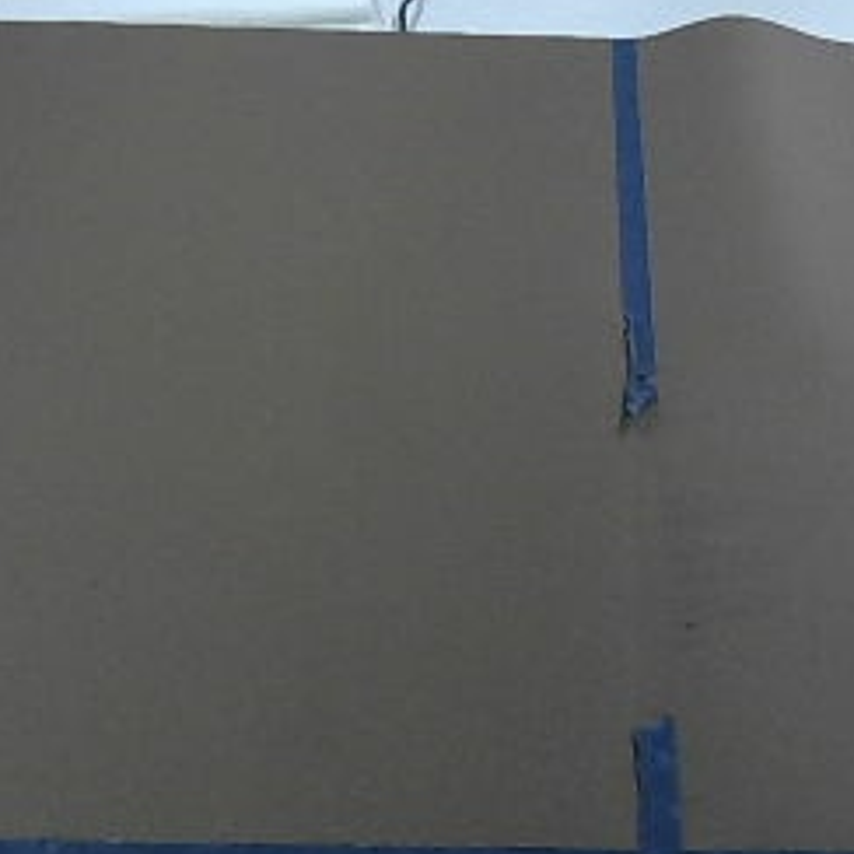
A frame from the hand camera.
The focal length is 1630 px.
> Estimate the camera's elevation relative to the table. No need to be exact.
Approx. 311 millimeters.
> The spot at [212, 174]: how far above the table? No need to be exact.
Approx. 0 millimeters.
